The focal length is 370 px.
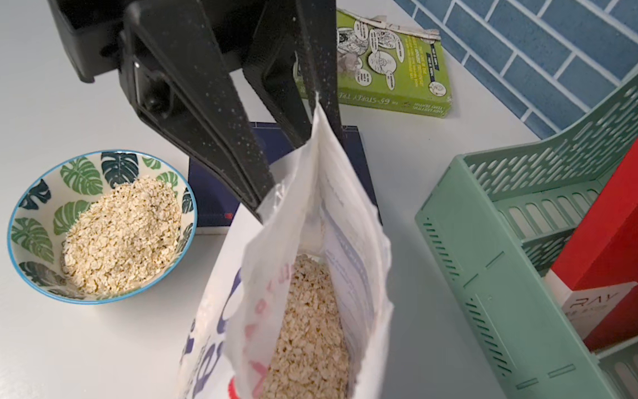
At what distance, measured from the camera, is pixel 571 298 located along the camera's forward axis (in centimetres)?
25.7

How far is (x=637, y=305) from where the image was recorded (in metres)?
0.296

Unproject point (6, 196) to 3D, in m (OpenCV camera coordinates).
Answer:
(-0.275, -0.002, 0.315)

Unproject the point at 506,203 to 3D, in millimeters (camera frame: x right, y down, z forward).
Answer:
(206, 5, 427)

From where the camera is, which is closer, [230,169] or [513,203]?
[230,169]

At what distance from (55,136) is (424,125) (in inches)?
16.42

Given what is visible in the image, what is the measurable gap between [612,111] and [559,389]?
9.42 inches

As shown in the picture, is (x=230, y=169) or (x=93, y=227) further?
(x=93, y=227)

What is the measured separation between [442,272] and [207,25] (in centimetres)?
30.6

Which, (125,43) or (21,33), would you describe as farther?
(21,33)

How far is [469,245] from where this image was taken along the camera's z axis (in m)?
0.322

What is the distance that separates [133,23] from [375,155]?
351 millimetres

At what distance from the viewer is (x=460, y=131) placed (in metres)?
0.499

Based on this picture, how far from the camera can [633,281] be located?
267 mm

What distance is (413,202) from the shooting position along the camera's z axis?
1.350 feet

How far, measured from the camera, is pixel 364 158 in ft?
1.391

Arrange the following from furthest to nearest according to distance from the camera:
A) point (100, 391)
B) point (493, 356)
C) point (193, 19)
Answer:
point (493, 356), point (100, 391), point (193, 19)

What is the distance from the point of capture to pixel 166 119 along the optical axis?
149 millimetres

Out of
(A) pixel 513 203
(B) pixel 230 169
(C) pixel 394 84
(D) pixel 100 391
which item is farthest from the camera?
(C) pixel 394 84

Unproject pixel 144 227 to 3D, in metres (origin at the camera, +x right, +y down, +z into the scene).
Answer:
(-0.135, 0.020, 0.281)

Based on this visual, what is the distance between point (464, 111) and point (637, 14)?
0.189m

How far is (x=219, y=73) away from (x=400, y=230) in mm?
294

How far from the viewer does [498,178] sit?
385 millimetres
